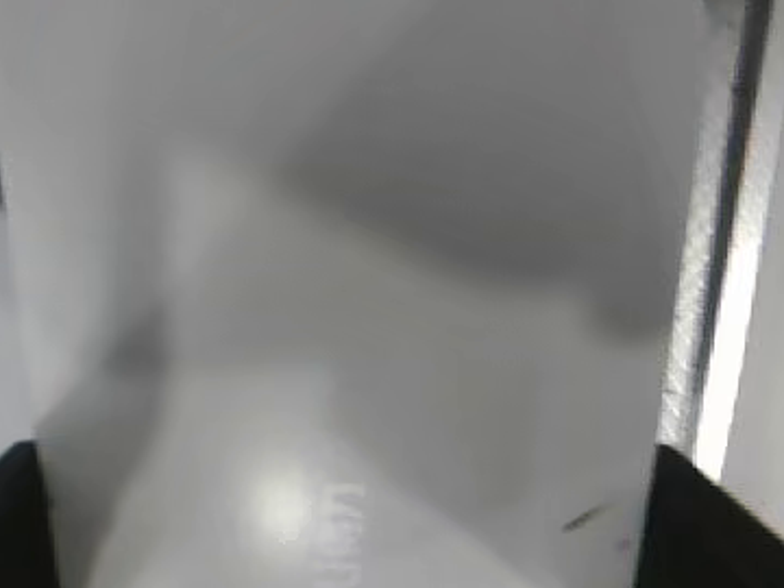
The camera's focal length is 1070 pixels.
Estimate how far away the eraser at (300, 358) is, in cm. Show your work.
True size ≈ 5.8 cm
Opposite edges: (31, 358), (663, 358)
Apparent size = 663 − 31 = 632 px
Distance from the camera = focal length × true size ÷ apparent size = 1070 × 5.8 ÷ 632 = 9.8 cm
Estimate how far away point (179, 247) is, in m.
0.093
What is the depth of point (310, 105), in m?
0.088
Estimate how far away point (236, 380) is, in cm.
9.8
